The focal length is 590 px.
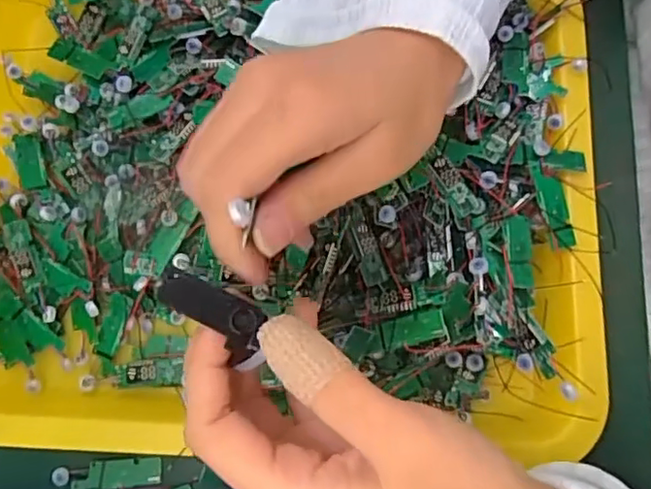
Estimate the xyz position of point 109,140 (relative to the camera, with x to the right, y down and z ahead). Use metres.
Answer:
(-0.116, -0.056, 0.306)

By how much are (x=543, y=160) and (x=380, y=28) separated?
11.5 cm

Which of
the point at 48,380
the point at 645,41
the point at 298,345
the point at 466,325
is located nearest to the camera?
the point at 298,345

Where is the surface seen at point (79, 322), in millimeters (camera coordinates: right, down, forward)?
(-125, 39, 295)

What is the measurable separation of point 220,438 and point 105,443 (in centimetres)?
11.7

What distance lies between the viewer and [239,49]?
29.8 centimetres

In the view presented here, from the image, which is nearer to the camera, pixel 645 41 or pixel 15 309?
pixel 15 309

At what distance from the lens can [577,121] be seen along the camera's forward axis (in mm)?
291

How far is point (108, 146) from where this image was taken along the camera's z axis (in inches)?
11.83

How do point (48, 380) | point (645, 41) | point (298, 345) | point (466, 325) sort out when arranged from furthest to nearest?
point (645, 41) > point (48, 380) > point (466, 325) > point (298, 345)

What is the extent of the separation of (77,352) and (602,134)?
302 mm

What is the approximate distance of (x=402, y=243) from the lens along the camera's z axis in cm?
30.4

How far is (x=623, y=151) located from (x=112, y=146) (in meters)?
0.274

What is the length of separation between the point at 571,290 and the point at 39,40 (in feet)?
1.022

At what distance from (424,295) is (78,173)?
0.612ft

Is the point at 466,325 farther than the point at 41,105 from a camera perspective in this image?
No

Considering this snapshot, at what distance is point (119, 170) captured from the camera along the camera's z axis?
0.303 meters

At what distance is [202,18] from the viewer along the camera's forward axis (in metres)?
0.301

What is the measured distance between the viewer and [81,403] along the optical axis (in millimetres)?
283

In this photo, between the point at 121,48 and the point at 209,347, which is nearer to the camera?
the point at 209,347

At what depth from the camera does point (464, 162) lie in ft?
0.909

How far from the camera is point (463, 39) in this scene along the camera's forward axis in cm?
21.9

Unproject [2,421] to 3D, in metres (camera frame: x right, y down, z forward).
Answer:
(-0.149, 0.081, 0.268)
